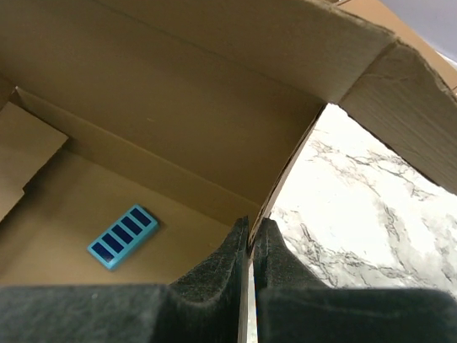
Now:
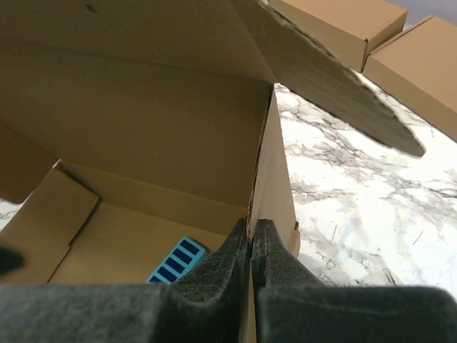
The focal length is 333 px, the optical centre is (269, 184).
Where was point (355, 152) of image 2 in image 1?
hidden
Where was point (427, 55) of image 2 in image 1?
hidden
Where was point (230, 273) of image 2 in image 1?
on the gripper
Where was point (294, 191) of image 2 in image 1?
hidden
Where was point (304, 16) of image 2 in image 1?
out of view
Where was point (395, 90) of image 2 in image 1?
hidden
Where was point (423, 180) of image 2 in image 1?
[342, 147]
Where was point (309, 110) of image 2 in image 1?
hidden
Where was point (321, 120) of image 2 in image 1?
hidden
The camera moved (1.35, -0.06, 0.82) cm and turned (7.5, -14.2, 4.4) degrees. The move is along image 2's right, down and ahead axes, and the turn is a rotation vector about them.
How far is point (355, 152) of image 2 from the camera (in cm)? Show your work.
In image 1: hidden, so can't triangulate
Depth by eye ≈ 39.1 cm
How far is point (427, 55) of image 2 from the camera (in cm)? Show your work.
In image 1: hidden, so can't triangulate
Depth by eye ≈ 42.3 cm
